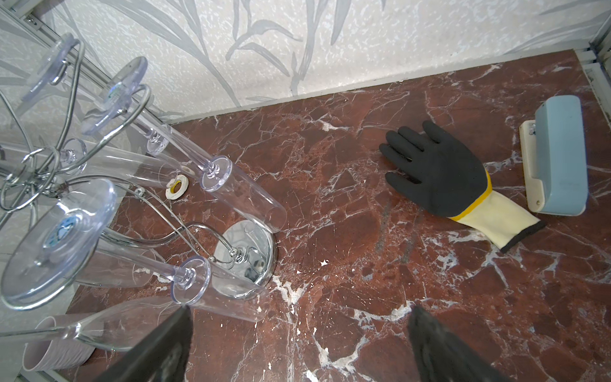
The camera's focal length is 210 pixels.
How far does the black glove near (436, 172) lie from the point of view of this shot (mm)? A rough figure will do. Digits only. -> 341
Which is closest to the camera between the spot at (417, 353) and the spot at (512, 93)? -> spot at (417, 353)
How far would I have to move to get from the black glove near (436, 172) to the spot at (465, 339) in a straight line (mm)? A rough figure will do. Digits only. -> 218
How far from the camera would you say the spot at (214, 316) is (mm)? A rough figure will do. Digits only. -> 419
